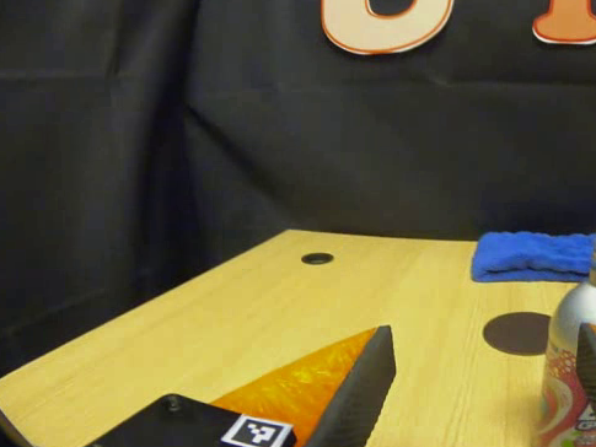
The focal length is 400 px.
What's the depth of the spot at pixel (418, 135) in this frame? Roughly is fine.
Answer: Judging by eye, the spot at pixel (418, 135) is 61 cm from the camera.
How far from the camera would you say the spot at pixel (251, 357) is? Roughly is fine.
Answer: The spot at pixel (251, 357) lies at roughly 39 cm from the camera.
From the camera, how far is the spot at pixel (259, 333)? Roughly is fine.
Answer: Relative to the camera, the spot at pixel (259, 333) sits at a depth of 44 cm.
